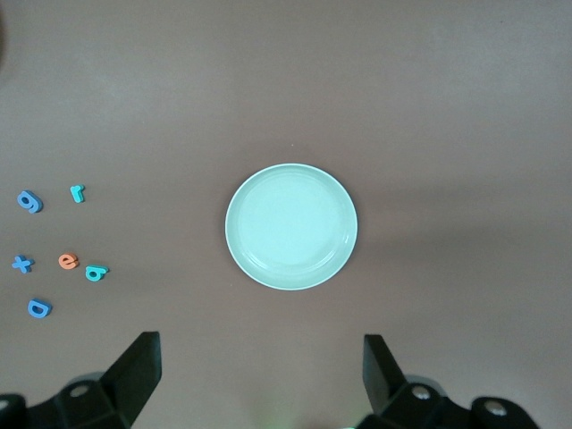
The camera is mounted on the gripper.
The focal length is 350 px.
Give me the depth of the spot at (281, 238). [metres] 0.543 metres from the camera.
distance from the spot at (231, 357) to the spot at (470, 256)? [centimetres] About 43.9 centimetres apart.
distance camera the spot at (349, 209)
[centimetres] It's about 52.8 centimetres away.
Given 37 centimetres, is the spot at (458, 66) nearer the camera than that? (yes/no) no
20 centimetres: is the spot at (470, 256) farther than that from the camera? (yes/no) yes
